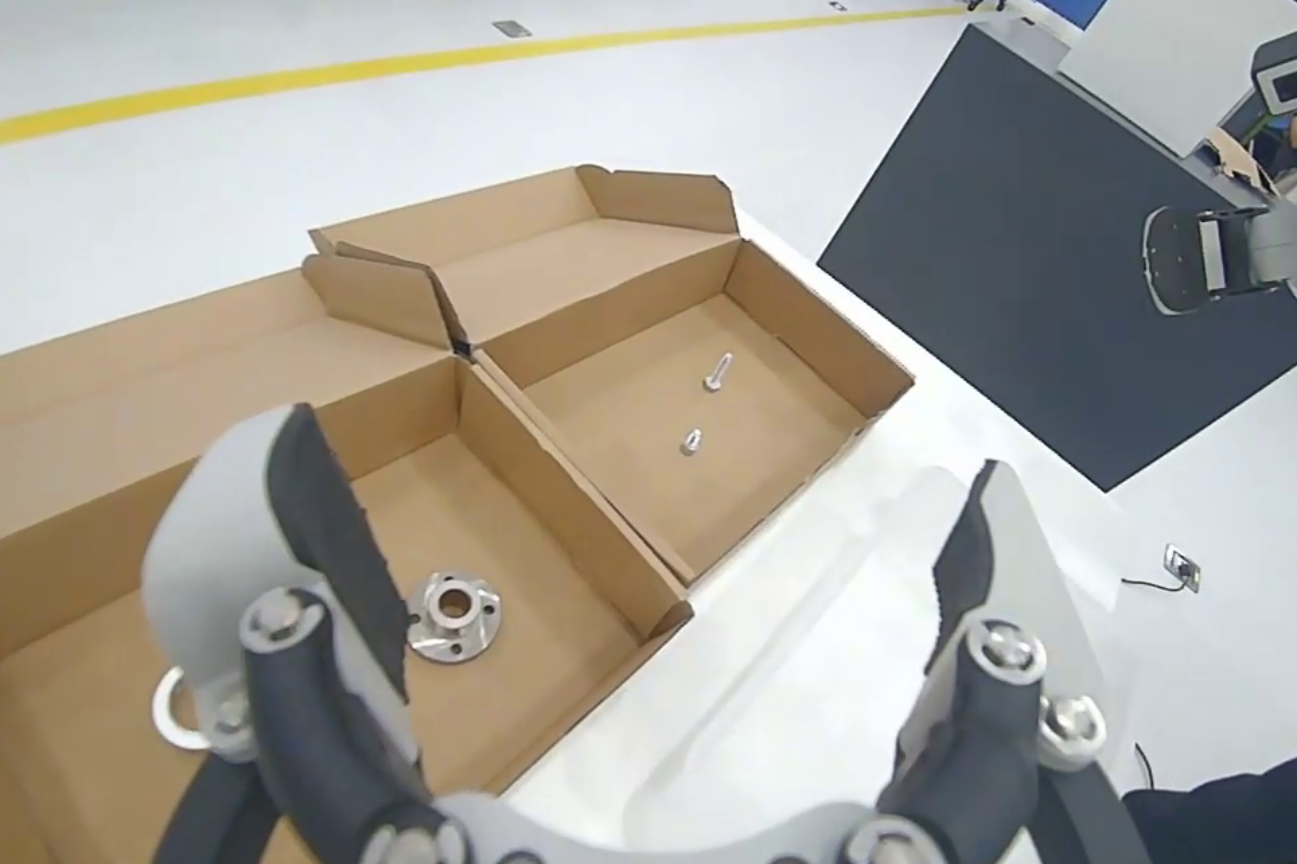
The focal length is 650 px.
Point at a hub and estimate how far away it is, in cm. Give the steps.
Location: (459, 618)
Opposite edges: (453, 663), (457, 573)
Apparent size = sqrt((457 - 453)^2 + (663 - 573)^2) = 90 px
Real size: about 5.2 cm
Distance from the camera = focal length * real size / apparent size = 650 * 5.2 / 90 = 37.6 cm
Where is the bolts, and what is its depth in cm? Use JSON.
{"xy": [717, 374], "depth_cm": 56.6}
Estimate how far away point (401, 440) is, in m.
0.429
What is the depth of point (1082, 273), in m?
1.080
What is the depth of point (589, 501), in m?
0.388
